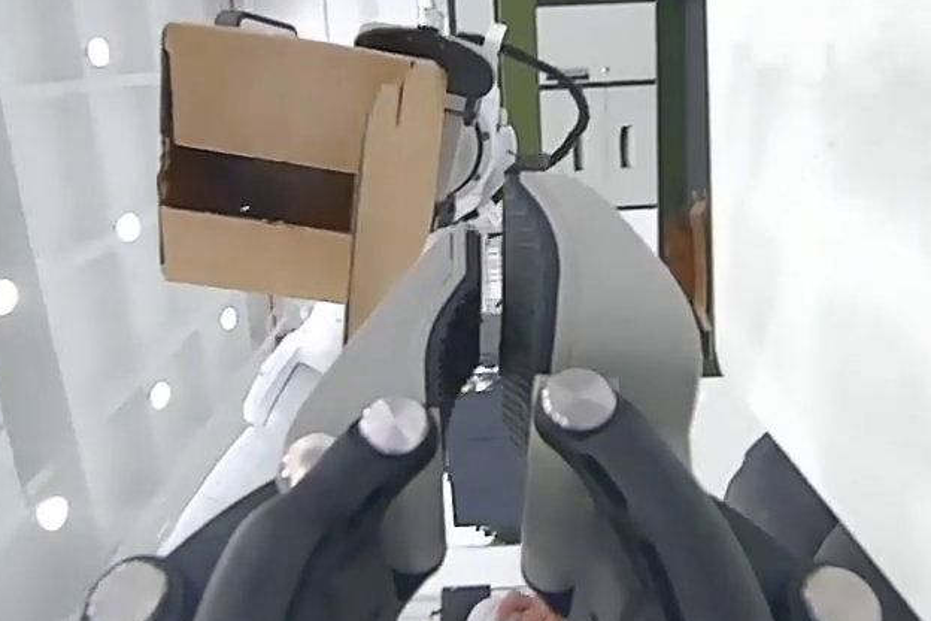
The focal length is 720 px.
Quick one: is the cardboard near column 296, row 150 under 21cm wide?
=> yep
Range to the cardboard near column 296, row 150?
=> approximately 22.1cm
